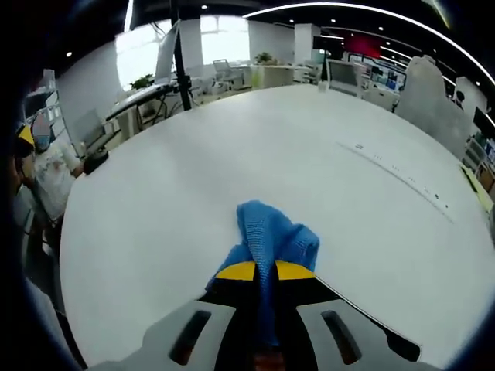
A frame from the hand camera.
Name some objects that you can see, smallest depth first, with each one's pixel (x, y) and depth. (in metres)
1. white desk: [126, 112]; 1.114 m
2. green potted plant: [145, 81]; 1.540 m
3. white desk: [263, 76]; 2.904 m
4. green potted plant: [264, 58]; 2.965 m
5. office chair: [224, 73]; 3.137 m
6. white desk: [246, 69]; 3.340 m

